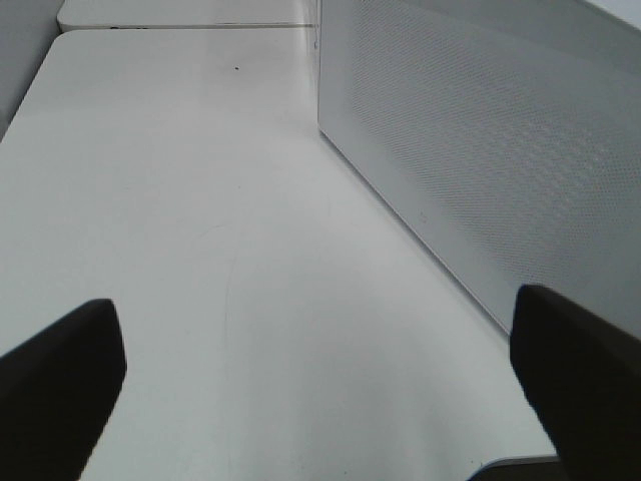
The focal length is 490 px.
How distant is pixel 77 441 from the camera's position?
0.103 metres

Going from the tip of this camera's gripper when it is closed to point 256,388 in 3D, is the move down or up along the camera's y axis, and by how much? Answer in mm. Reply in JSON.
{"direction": "down", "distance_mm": 90}

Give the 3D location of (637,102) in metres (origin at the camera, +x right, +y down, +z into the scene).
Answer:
(0.148, -0.054, 0.232)

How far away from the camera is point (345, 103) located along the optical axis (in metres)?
0.477

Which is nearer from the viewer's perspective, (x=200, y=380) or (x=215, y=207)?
(x=200, y=380)

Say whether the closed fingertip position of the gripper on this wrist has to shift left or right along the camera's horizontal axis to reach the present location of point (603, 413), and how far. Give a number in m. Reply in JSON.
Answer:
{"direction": "right", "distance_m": 0.049}

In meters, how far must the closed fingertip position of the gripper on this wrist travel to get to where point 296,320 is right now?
0.279

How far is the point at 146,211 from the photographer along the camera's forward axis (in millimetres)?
469

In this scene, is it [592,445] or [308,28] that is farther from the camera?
[308,28]

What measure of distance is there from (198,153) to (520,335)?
0.454 meters

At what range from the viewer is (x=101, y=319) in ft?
0.369

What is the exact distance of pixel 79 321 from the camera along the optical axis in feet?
0.346

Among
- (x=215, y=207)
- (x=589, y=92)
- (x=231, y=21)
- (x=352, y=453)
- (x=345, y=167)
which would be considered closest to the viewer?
(x=589, y=92)

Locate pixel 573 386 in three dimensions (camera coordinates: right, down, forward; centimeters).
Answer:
(4.9, 3.2, 9.5)

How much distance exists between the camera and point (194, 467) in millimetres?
322

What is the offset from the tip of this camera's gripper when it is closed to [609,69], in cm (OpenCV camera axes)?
(13.9, -10.3, 11.8)

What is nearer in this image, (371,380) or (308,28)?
(371,380)

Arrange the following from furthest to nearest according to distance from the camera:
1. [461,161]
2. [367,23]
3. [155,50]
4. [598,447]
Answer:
1. [155,50]
2. [367,23]
3. [461,161]
4. [598,447]

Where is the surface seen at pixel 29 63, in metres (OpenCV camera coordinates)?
(-0.361, -0.193, 0.623)

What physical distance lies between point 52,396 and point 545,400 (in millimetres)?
100

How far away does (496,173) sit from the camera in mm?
331

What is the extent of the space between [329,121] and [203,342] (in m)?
0.261

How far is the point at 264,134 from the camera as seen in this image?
1.797 ft

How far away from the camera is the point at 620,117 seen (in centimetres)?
24.2

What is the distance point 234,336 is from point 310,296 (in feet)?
0.227

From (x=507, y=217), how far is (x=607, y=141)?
95mm

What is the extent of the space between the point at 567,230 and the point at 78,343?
277mm
